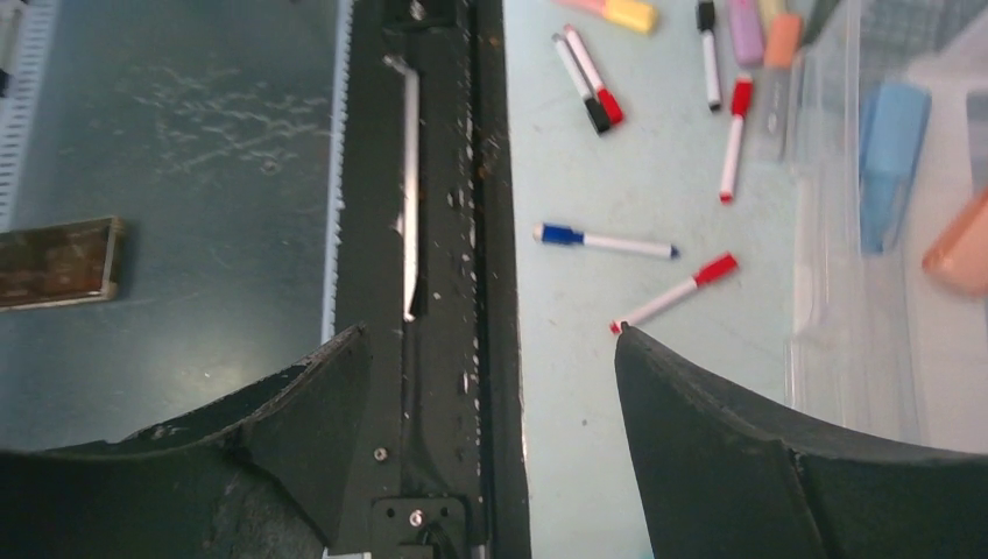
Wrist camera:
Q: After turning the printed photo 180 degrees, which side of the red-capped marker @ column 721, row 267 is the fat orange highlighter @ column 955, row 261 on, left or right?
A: left
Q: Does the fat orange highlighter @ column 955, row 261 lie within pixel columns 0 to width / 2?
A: no
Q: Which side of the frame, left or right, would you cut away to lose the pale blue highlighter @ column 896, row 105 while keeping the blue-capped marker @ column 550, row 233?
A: right
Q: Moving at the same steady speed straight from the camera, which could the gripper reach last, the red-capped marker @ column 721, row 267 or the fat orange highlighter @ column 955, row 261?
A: the red-capped marker
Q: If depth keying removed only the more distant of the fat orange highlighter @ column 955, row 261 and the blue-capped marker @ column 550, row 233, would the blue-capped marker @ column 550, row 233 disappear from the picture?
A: yes
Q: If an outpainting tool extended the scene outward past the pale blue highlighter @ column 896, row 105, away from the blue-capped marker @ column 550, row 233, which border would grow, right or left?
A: right
